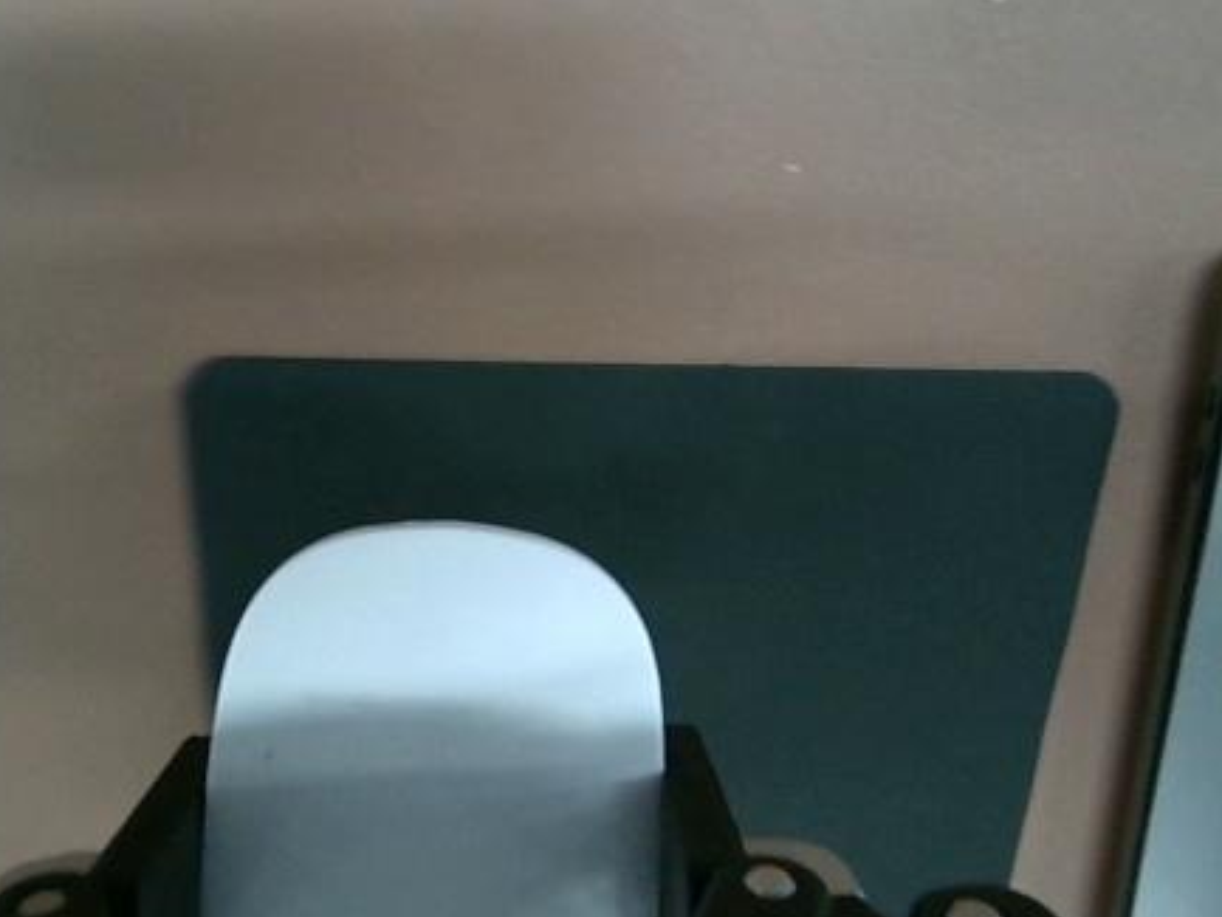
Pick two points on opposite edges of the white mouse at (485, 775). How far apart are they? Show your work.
Real size: about 5.7 cm
Edges: (207, 775), (661, 775)
Size in the image = 661 - 207 = 454 px
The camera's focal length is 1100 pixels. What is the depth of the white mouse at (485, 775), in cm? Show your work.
Distance from the camera = focal length * real size / size in the image = 1100 * 5.7 / 454 = 13.8 cm
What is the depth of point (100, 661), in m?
0.261
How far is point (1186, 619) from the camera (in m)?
0.250
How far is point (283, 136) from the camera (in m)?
0.219
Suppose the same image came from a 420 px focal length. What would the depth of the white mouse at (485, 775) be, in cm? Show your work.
Distance from the camera = focal length * real size / size in the image = 420 * 5.7 / 454 = 5.3 cm
